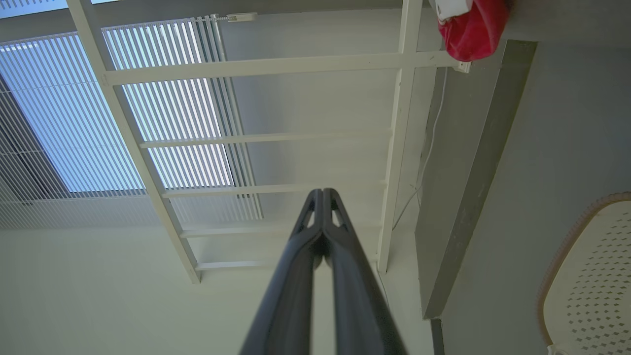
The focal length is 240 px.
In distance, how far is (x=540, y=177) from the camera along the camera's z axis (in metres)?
0.523

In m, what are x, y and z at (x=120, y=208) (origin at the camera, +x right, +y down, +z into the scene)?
(-1.007, 0.168, 1.215)

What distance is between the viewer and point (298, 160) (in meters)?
1.089

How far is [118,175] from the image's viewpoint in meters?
1.130

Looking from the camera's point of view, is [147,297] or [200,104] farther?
[147,297]

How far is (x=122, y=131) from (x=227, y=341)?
0.917 metres

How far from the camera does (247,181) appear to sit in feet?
3.291

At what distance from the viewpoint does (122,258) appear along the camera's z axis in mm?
1176

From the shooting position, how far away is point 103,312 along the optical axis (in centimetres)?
106.8

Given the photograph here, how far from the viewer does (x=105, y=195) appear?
1178mm

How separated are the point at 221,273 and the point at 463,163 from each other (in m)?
1.092

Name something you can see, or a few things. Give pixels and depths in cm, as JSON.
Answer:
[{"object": "clothing", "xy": [471, 29], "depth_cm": 23.2}]

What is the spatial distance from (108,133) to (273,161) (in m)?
0.730

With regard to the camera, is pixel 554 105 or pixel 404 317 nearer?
pixel 554 105

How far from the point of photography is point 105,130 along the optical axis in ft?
3.319

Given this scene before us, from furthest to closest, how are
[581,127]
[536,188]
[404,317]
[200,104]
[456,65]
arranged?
[404,317]
[200,104]
[456,65]
[536,188]
[581,127]

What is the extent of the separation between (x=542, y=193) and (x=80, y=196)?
6.016ft

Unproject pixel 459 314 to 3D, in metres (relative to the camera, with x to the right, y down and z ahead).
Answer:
(0.543, 0.520, 0.887)
